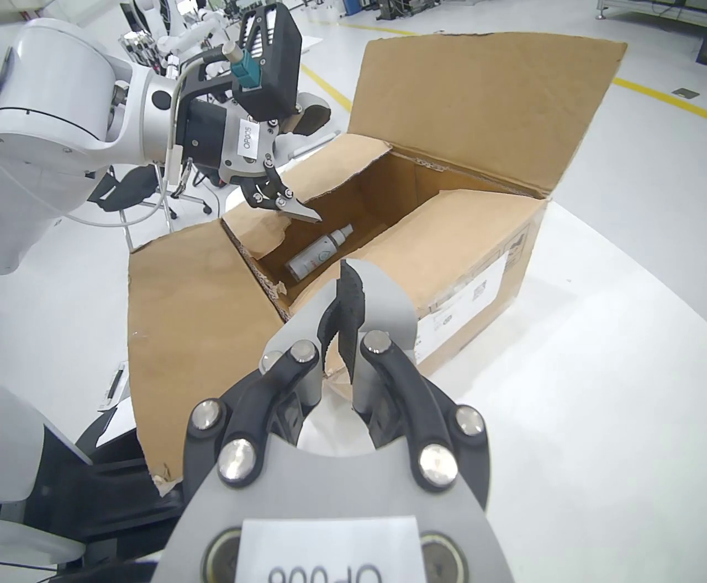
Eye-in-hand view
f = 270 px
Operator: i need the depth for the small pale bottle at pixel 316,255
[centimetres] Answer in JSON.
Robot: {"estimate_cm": 39.9}
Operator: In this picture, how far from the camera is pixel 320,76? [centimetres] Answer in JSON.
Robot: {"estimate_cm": 316.0}
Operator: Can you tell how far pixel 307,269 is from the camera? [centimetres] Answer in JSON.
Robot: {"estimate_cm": 40.0}
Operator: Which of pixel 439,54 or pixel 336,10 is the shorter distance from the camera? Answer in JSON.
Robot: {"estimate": "pixel 439,54"}
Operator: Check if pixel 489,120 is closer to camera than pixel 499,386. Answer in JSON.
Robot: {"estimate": true}
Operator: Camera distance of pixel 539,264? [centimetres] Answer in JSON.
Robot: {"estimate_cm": 34.5}
